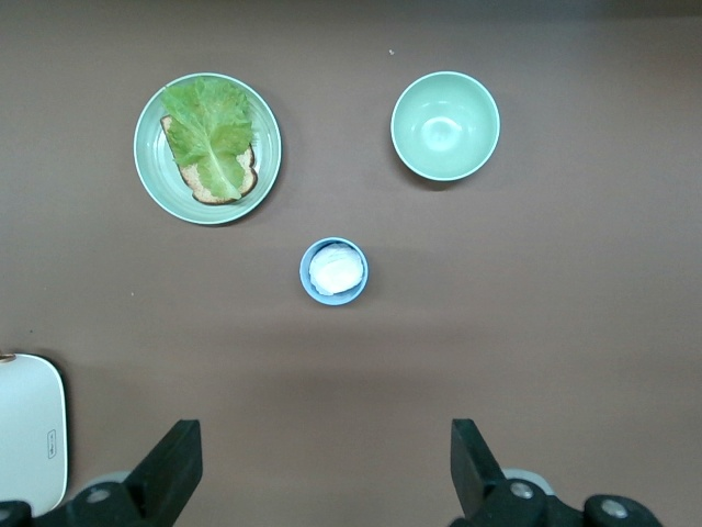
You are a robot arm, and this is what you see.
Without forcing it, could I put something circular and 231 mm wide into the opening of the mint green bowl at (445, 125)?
no
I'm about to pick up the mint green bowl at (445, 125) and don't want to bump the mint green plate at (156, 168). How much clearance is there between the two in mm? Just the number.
146
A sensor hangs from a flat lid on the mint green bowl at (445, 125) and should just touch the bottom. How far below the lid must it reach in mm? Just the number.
42
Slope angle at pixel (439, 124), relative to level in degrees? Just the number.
15
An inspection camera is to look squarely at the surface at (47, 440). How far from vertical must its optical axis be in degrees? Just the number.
85
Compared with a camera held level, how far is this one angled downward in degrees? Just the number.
86
